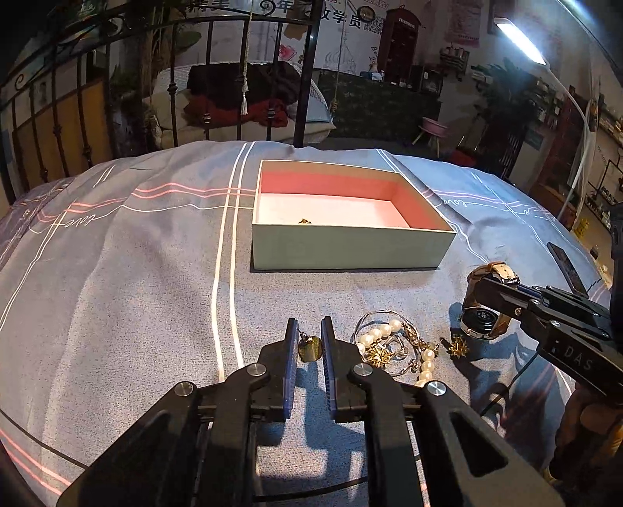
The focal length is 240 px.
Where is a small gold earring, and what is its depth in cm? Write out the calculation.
Pixel: (310, 348)
Edges: (310, 335), (310, 362)
Apparent size = 362 - 335 = 27 px
Physical size ≈ 1.4 cm
Depth = focal length × physical size / apparent size = 240 × 1.4 / 27 = 12.4 cm
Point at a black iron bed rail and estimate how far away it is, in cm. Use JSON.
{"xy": [303, 78], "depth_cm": 66.0}
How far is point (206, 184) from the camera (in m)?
0.299
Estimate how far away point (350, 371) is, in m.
0.077
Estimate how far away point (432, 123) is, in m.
2.246
